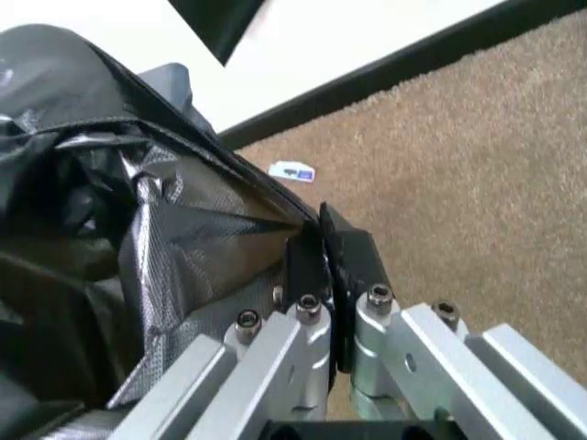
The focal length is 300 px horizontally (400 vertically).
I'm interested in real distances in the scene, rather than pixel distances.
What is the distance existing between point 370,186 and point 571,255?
9.93 inches

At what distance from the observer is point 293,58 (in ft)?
1.583

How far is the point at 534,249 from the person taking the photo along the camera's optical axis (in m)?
0.350

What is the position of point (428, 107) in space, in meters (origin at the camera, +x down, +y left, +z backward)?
(-0.138, -0.220, -0.469)

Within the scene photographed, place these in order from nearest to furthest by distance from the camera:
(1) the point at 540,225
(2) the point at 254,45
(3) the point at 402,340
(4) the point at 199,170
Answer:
(3) the point at 402,340, (4) the point at 199,170, (1) the point at 540,225, (2) the point at 254,45

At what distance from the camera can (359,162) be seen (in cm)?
50.6

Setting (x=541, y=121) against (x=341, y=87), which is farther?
(x=341, y=87)

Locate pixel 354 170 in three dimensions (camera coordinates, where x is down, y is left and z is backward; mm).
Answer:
(-68, -110, -507)

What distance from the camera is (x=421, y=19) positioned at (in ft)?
1.386

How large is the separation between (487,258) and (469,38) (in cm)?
24.7

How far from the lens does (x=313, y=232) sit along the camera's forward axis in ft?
0.418

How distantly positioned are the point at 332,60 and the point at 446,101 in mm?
183

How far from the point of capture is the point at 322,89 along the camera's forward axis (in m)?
0.522

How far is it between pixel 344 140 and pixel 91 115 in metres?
0.449

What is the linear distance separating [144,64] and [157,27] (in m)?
0.077

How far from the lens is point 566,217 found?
34.3cm

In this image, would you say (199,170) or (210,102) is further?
(210,102)

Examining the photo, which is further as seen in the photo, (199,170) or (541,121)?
(541,121)

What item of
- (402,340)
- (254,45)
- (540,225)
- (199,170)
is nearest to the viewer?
(402,340)

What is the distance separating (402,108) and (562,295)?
0.287 meters

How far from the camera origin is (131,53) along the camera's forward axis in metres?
0.494

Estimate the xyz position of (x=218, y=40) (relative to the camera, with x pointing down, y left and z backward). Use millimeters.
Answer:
(-184, 95, -397)

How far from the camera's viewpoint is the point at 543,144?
375mm
